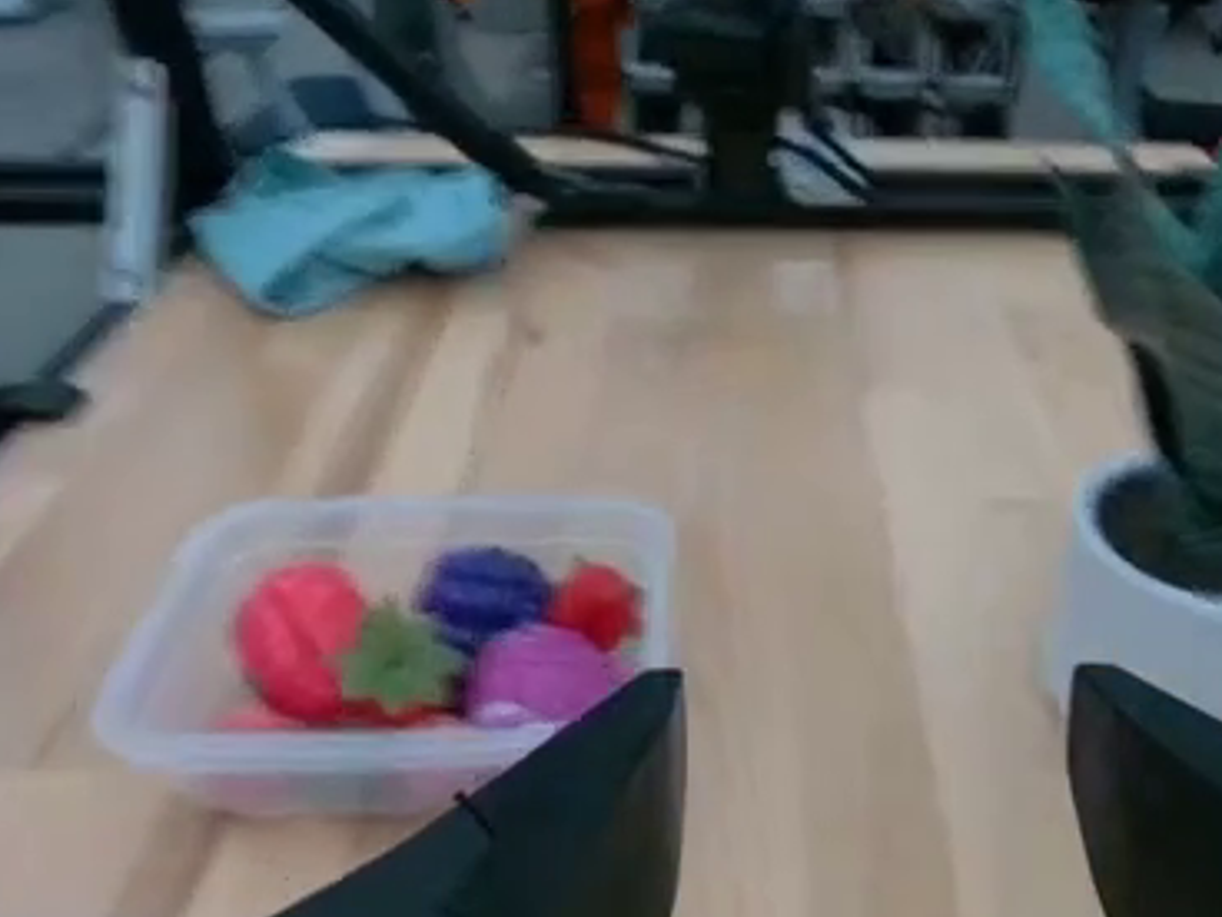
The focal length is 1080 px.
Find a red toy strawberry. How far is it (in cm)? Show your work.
Location: (307, 606)
Edges: (278, 710), (314, 562)
Apparent size = sqrt((314 - 278)^2 + (710 - 562)^2) = 152 px
True size: about 5.4 cm
Depth = focal length * true size / apparent size = 1080 * 5.4 / 152 = 38.4 cm
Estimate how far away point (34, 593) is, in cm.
43.1
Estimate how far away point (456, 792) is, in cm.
33.2
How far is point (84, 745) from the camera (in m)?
0.371
